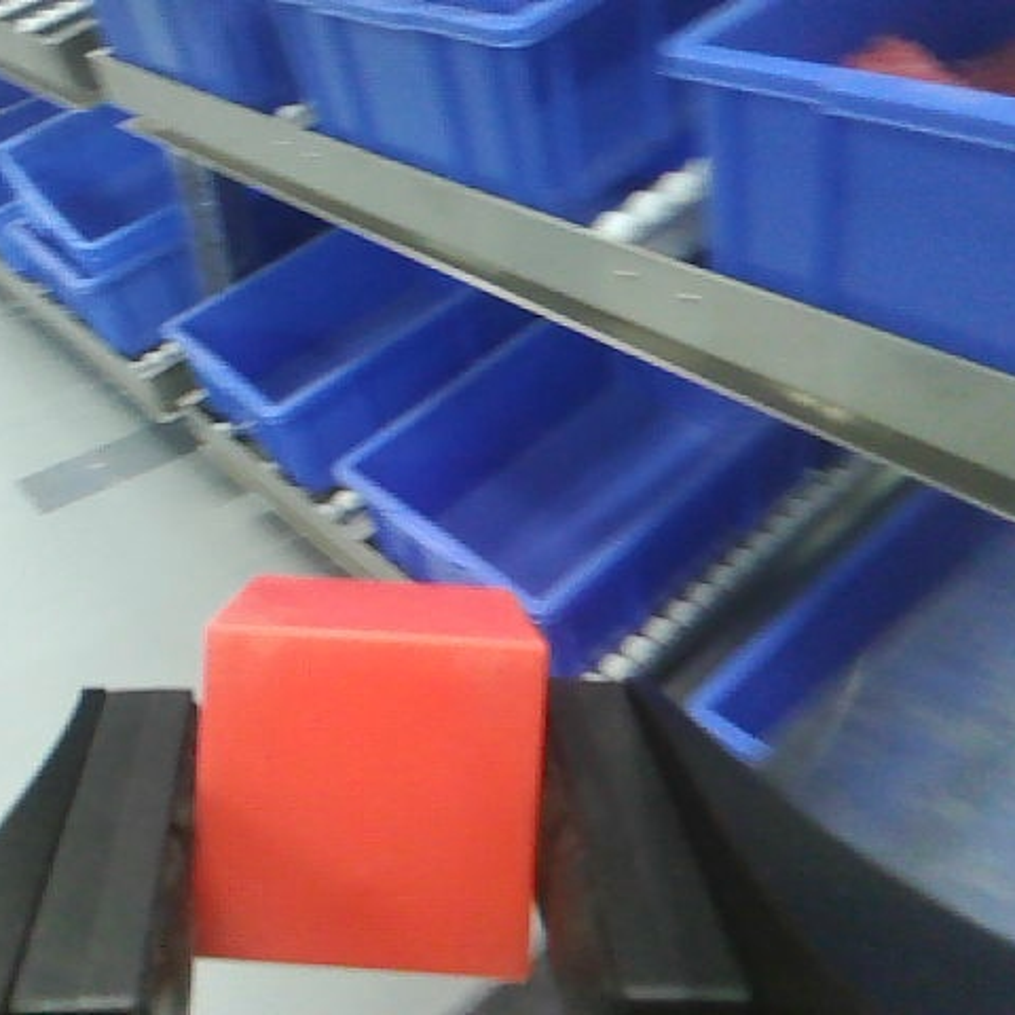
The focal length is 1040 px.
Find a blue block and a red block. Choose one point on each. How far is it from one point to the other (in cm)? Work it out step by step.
Blue block: pixel (874, 199), depth ~ 56.3 cm
Red block: pixel (371, 720), depth ~ 10.5 cm
Gap in the image plane ~ 32.4 cm
Depth gap = 56.3 - 10.5 = 45.8 cm
Total distance = sqrt(gap in the image plane**2 + depth gap**2) = sqrt(32.4**2 + 45.8**2) = 56.1 cm
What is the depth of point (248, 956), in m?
0.104
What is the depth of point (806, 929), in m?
0.070
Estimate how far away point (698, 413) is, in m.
0.815
